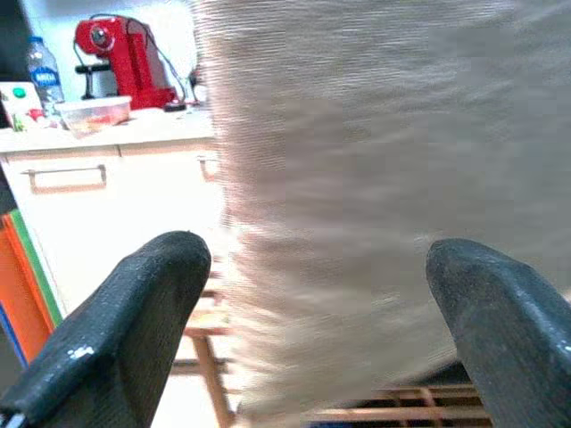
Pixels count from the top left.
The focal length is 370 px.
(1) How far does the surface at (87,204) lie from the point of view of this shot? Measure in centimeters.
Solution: That's 89.1 centimetres.
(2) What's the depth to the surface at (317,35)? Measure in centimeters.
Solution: Estimated at 16.5 centimetres.
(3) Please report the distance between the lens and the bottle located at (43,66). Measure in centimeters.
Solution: Estimated at 87.7 centimetres.
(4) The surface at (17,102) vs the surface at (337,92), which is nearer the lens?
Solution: The surface at (337,92) is closest.
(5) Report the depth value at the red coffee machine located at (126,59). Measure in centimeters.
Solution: It's 96.9 centimetres away.
